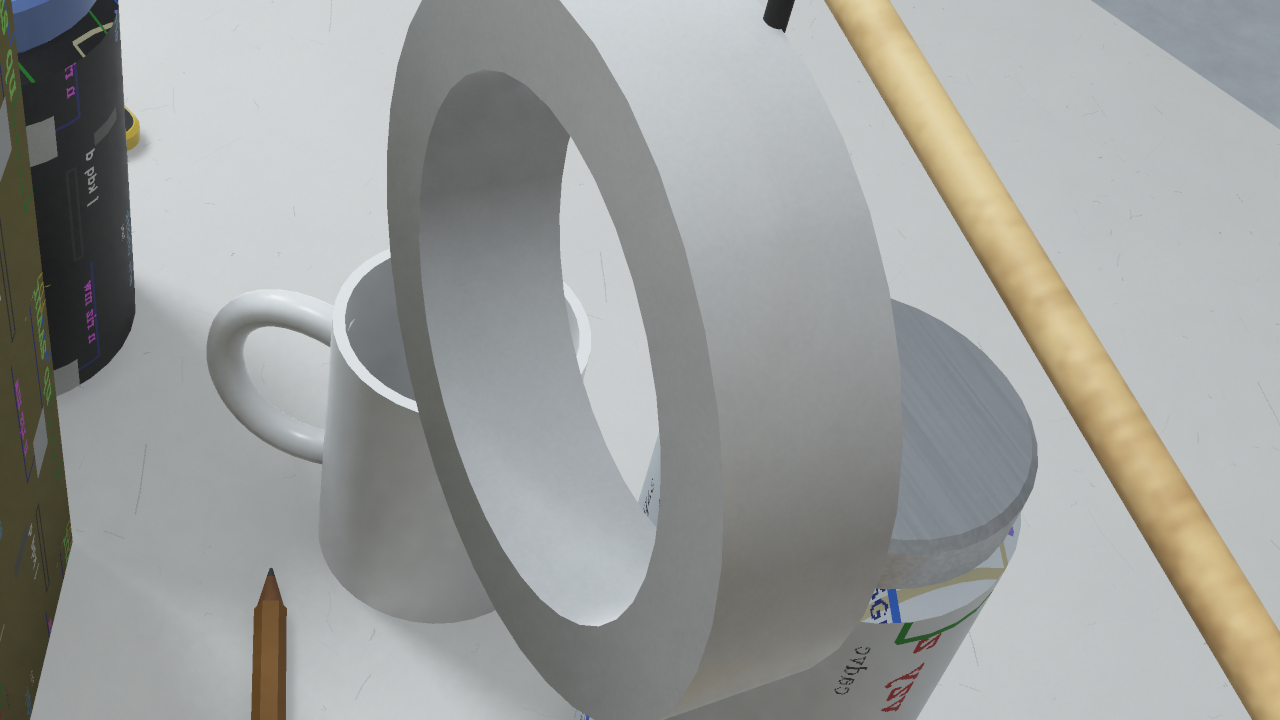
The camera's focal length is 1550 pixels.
What's the depth of the spot at [491, 581] in this frame?
9.5 inches.
Tell me the distance from the viewpoint to the spot at [409, 205].
9.4 inches.
Which is closer to where the photo was taken from, the spot at [678, 350] or the spot at [426, 532]?
The spot at [678, 350].
For my depth test, please say which of the spot at [282, 272] and the spot at [1125, 205] is the farther object.
The spot at [1125, 205].
i need the depth for the spot at [637, 492]
18.7 inches.
Now find how far the spot at [1125, 205] is from the spot at [282, 272].
13.4 inches.
What is the direct line distance between the spot at [409, 205] and the spot at [678, 350]?
3.3 inches.
